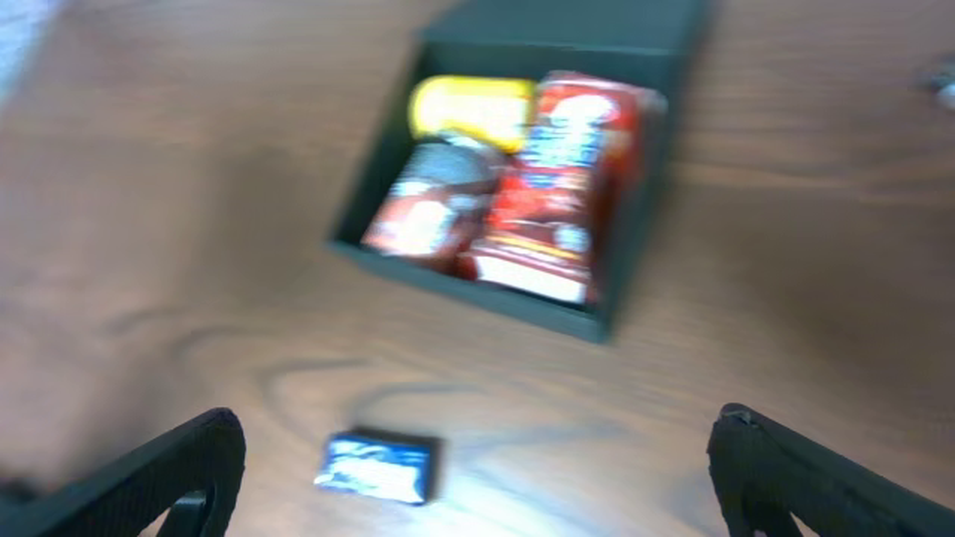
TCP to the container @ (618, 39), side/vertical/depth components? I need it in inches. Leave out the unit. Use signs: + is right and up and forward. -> [+4, +3, +11]
